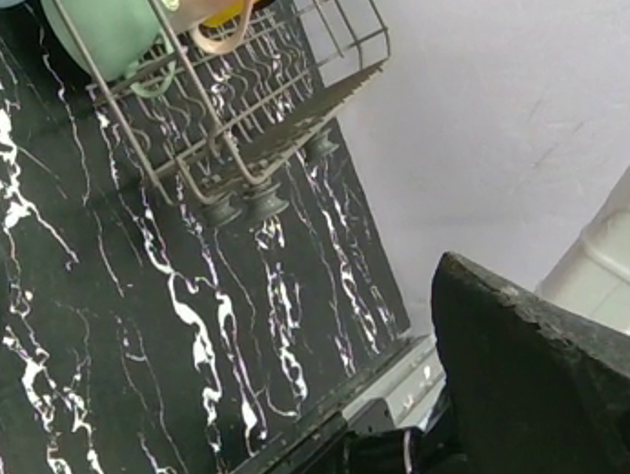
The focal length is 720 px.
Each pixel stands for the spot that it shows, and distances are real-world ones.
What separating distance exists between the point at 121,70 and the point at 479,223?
0.485 metres

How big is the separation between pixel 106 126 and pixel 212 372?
0.583ft

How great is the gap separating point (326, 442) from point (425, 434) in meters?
0.081

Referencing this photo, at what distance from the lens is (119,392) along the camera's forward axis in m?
0.400

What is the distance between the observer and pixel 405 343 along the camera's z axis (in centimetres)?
78.8

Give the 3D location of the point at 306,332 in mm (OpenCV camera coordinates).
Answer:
(-8, 79, 608)

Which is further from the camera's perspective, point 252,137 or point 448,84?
point 448,84

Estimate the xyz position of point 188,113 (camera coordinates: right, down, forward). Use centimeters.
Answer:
(-9.3, -9.0, 51.4)

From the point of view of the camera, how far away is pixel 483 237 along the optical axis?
809mm

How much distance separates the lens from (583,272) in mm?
453

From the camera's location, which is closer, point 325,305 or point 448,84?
point 325,305

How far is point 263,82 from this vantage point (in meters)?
0.675

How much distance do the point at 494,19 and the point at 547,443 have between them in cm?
73.8

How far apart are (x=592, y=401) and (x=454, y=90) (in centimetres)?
74.3

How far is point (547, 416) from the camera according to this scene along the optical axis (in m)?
0.101

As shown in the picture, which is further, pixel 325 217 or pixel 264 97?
pixel 325 217

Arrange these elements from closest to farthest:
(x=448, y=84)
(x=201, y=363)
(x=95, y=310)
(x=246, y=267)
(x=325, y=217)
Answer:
(x=95, y=310)
(x=201, y=363)
(x=246, y=267)
(x=325, y=217)
(x=448, y=84)

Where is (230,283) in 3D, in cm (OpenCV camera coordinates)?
(-6.3, 3.4, 53.1)

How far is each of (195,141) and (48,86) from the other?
147 mm

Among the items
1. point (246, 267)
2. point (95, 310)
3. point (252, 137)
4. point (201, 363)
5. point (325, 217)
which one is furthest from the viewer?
point (325, 217)

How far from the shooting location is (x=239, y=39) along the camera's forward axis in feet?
1.831

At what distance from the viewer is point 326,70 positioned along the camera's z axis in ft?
2.745

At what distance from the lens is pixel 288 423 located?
1.788ft
